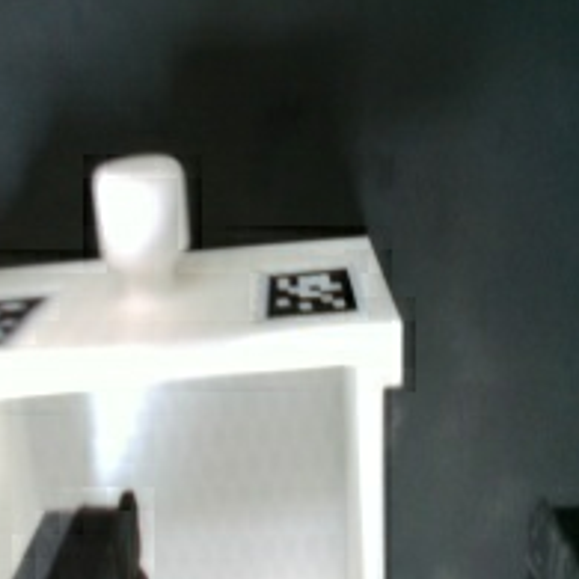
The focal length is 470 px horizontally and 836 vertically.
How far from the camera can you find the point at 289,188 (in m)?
0.13

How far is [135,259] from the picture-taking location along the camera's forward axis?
0.10m

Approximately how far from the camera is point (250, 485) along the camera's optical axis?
0.15 metres

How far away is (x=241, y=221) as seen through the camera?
134 millimetres

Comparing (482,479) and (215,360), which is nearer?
(215,360)

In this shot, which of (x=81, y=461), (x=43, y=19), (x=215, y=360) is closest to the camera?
(x=215, y=360)

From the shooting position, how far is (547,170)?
0.13 metres

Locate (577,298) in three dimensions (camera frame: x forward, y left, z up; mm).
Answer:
(139, -86, -1)

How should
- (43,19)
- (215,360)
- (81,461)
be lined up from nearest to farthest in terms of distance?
(215,360)
(43,19)
(81,461)

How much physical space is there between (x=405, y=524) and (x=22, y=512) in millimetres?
123

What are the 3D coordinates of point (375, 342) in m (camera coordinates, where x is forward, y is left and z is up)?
(0.093, -0.017, -0.006)

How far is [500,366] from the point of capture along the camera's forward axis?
0.14 metres

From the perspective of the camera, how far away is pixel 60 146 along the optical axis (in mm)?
130

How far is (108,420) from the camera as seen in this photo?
0.14m

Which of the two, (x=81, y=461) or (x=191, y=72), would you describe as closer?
(x=191, y=72)

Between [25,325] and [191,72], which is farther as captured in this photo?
[191,72]

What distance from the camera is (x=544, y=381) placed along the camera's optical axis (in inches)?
5.67

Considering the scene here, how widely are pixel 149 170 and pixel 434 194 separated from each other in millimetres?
78

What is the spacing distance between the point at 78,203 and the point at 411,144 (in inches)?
3.67

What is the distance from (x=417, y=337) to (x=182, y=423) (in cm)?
7.3

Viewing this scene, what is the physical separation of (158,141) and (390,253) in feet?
0.22

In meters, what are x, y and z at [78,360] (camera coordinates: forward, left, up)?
(0.094, 0.042, -0.008)

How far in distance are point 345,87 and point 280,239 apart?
30 mm
